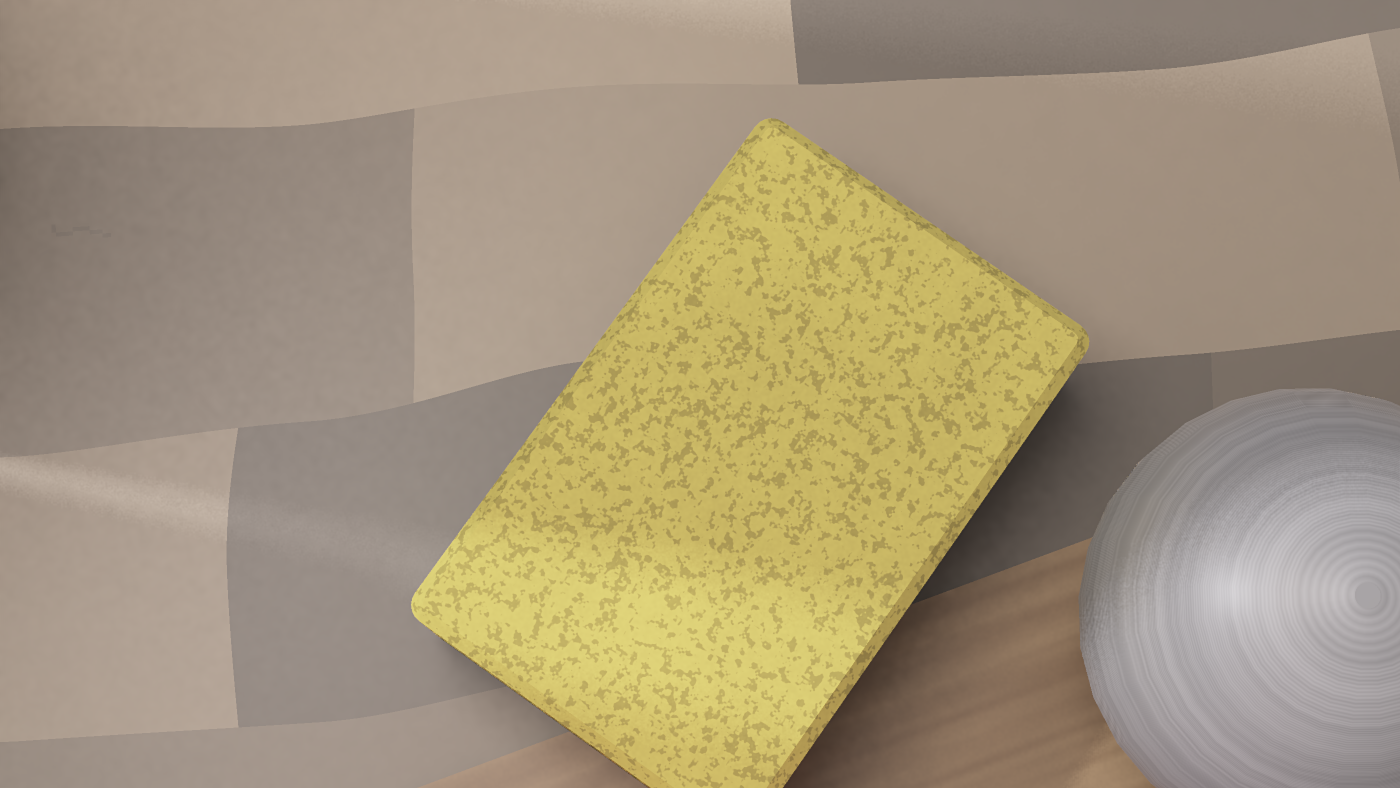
the sponge at pixel 750,473 distance to camera:
40.5 centimeters
farther of the spot at 428,45 and the spot at 1267,668:
the spot at 428,45
depth of the spot at 126,347:
44.9 centimeters
line length the spot at 735,636 to the sponge at pixel 750,473:
2.5 centimeters
the spot at 735,636 depth value:
40.1 centimeters
viewer distance to the spot at 703,420:
40.6 centimeters
the spot at 738,171 depth:
41.3 centimeters
